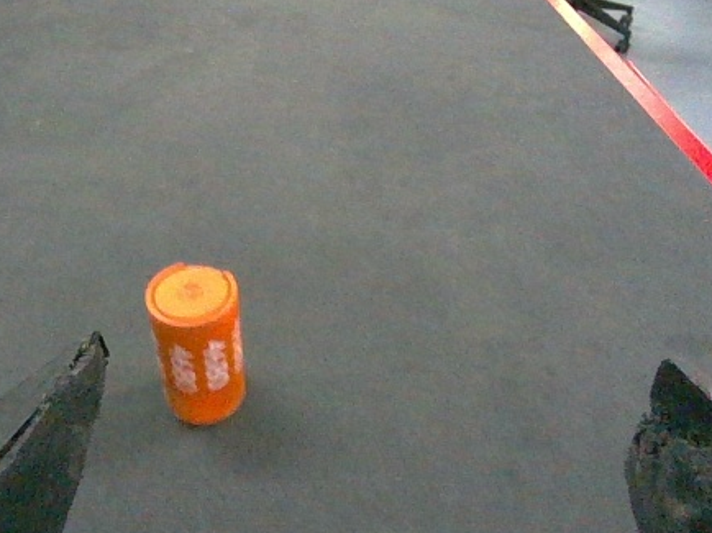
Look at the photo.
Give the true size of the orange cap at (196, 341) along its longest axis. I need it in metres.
0.089 metres.
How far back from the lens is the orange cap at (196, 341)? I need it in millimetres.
321 millimetres.
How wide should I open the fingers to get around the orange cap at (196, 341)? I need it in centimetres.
4.4 centimetres.
